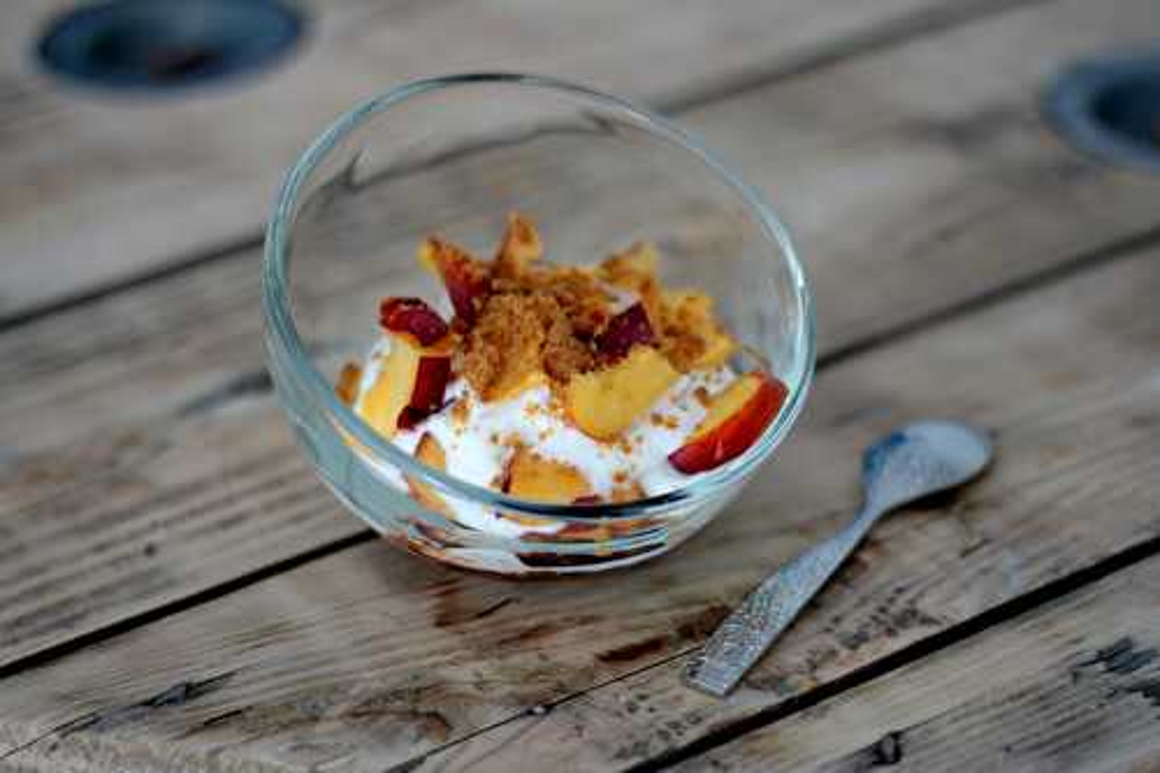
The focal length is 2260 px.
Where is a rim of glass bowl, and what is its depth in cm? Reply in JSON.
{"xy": [435, 477], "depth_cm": 44.2}
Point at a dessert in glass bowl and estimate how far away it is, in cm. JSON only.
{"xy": [532, 326], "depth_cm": 48.5}
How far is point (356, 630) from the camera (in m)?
0.481
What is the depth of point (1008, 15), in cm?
68.5
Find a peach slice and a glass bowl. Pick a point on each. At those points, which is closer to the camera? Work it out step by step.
Peach slice: at (731, 423), depth: about 48.0 cm
Glass bowl: at (467, 205), depth: about 58.6 cm
Compare the depths: 48.0 < 58.6
Closer: peach slice
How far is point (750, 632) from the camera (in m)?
0.479
